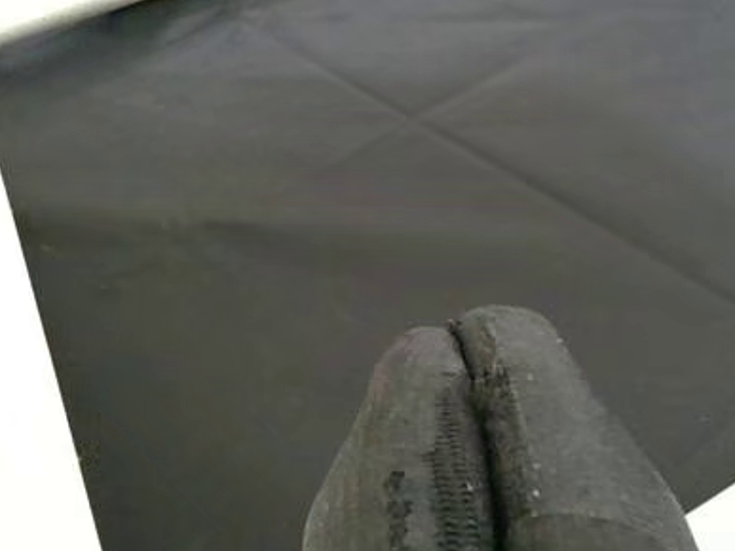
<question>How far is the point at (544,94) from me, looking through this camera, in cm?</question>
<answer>38.9 cm</answer>
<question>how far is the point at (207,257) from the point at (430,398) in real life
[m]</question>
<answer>0.274 m</answer>
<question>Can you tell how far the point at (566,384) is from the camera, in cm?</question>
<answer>7.5 cm</answer>
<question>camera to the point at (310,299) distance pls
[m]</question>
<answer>0.305 m</answer>
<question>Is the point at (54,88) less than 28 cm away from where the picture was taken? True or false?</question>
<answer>false</answer>
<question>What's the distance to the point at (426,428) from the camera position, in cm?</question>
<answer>6.8 cm</answer>
